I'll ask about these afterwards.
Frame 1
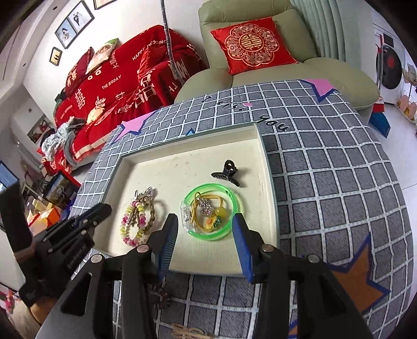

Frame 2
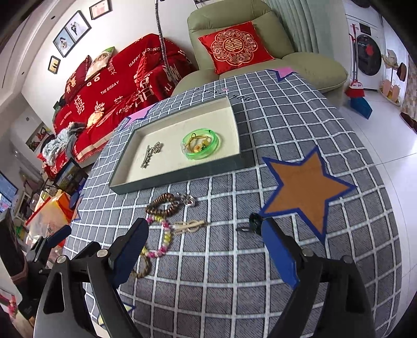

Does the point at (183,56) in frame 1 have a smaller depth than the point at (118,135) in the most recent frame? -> No
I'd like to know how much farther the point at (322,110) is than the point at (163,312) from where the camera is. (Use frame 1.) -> 3.8 in
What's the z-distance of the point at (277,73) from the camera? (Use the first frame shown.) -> 23.2 in
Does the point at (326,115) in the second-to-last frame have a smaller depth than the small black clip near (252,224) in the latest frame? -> No
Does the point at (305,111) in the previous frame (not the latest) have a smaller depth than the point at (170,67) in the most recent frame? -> Yes
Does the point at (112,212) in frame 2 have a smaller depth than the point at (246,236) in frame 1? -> No
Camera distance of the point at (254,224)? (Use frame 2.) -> 7.2 in
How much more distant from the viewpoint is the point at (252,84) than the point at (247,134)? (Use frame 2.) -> 4.8 in
